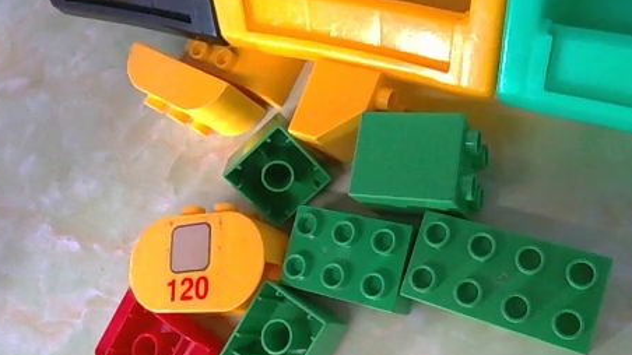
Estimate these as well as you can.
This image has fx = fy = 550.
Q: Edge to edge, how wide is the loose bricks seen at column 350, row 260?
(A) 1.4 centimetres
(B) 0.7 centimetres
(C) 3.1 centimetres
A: (C)
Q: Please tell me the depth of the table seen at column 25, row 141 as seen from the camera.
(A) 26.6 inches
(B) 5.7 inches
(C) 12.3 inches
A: (C)
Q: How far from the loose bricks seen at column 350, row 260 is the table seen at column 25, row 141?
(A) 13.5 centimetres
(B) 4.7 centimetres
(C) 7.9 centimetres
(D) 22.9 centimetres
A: (D)
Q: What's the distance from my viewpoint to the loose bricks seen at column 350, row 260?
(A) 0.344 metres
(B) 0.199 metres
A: (B)
